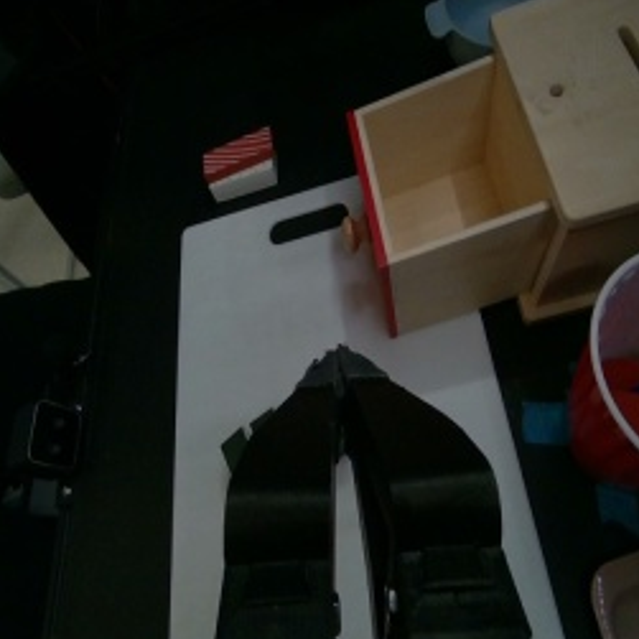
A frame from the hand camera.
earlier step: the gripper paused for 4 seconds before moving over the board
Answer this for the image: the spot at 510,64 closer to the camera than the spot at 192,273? Yep.
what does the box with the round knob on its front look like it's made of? light-colored wood
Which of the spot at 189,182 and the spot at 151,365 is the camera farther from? spot at 189,182
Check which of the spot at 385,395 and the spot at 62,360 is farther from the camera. spot at 62,360
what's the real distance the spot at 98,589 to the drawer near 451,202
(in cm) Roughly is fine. 40
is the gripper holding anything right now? nothing that can be seen
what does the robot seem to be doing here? it seems to be working with a small open drawer, maybe to put something in it or close it.
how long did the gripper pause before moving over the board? 4 seconds
